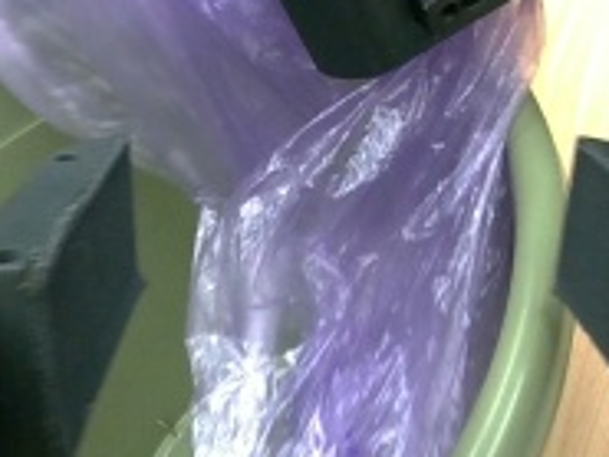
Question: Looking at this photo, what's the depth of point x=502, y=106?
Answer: 13.6 cm

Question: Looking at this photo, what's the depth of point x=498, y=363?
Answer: 9.7 cm

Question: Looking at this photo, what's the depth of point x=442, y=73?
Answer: 13.9 cm

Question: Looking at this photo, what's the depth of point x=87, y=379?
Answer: 8.2 cm

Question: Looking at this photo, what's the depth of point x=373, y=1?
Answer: 11.3 cm

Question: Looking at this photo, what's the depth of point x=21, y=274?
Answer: 6.9 cm

